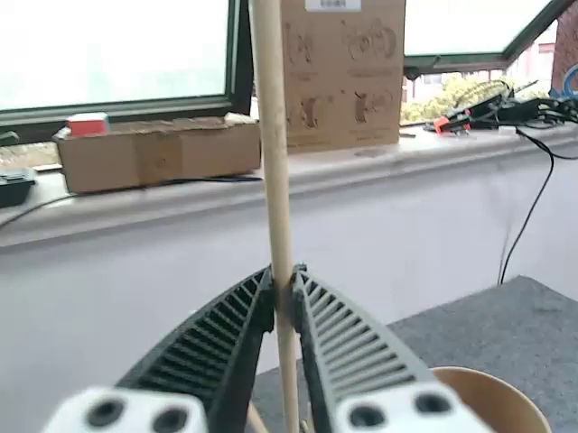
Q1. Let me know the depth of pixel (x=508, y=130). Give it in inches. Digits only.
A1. 23.1

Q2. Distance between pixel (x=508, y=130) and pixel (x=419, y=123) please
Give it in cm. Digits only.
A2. 16.1

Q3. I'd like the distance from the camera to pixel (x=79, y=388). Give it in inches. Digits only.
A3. 17.0

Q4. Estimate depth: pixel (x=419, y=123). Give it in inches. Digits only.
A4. 28.2

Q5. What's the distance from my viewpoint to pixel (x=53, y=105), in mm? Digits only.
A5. 694

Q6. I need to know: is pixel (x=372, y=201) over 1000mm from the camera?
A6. no

